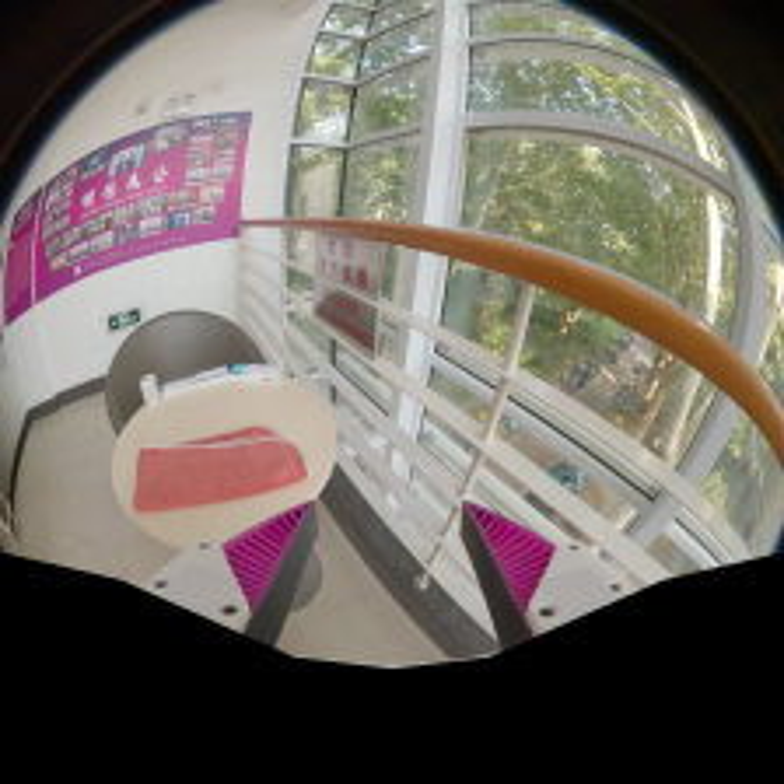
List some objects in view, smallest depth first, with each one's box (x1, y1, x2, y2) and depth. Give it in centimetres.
red folded towel: [133, 427, 308, 511]; 55.3 cm
white metal railing: [242, 228, 668, 584]; 91.6 cm
gray round chair: [105, 312, 266, 434]; 116.0 cm

